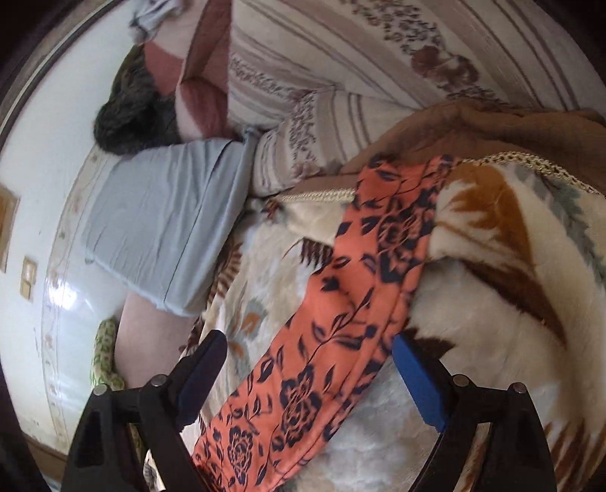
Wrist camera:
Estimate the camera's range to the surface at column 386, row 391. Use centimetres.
14.6 centimeters

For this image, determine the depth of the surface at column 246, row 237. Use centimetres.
42.6 centimeters

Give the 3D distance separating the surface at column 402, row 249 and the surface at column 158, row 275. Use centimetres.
40.7 centimeters

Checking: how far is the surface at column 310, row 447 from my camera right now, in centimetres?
13.7 centimeters

